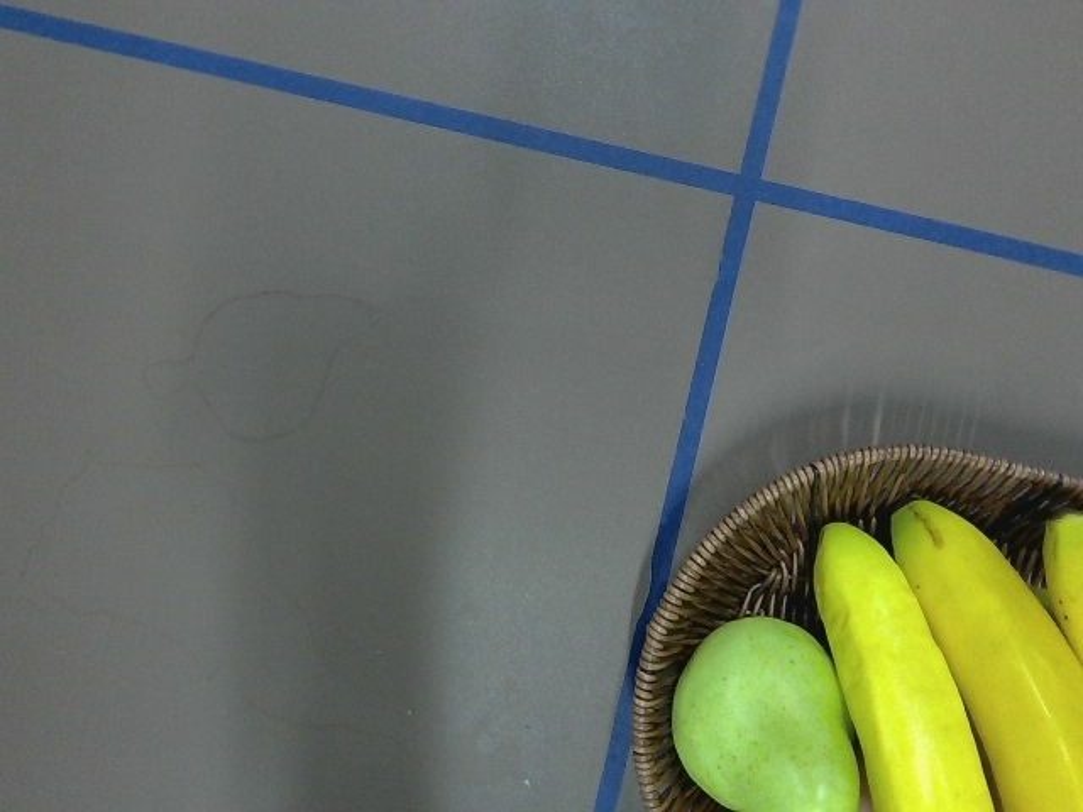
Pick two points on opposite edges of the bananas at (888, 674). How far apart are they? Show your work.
Physical span ≈ 3.7 cm
Edges: (842, 688), (943, 659)
Span in pixels = √((943 - 842)² + (688 - 659)²) = 105 px
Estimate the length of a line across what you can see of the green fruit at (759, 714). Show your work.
Physical span ≈ 6.7 cm
Edges: (672, 714), (846, 714)
Span in pixels = 846 - 672 = 174 px
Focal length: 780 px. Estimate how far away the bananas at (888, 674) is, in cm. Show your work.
Depth = focal length · physical span / span in pixels = 780 · 3.7 / 105 = 27.5 cm
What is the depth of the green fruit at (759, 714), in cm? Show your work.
Depth = focal length · physical span / span in pixels = 780 · 6.7 / 174 = 30.0 cm
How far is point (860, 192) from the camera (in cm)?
35.9
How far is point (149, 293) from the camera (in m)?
0.354
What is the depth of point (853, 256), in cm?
36.0
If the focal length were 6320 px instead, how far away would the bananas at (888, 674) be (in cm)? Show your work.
Depth = focal length · physical span / span in pixels = 6320 · 3.7 / 105 = 222.7 cm
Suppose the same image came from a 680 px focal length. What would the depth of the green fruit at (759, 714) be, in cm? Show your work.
Depth = focal length · physical span / span in pixels = 680 · 6.7 / 174 = 26.2 cm
